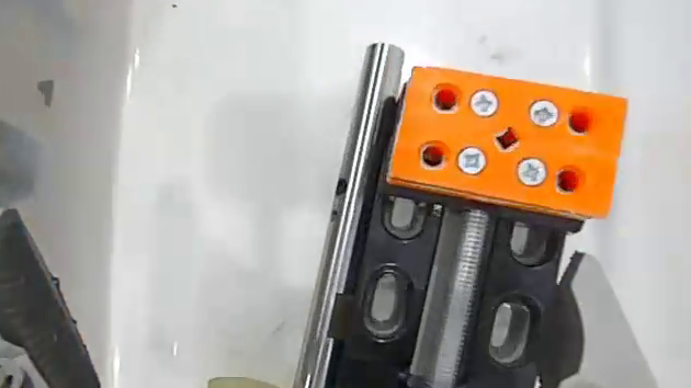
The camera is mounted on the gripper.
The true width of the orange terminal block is thirty-one millimetres.
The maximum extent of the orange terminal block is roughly fifty-three millimetres.
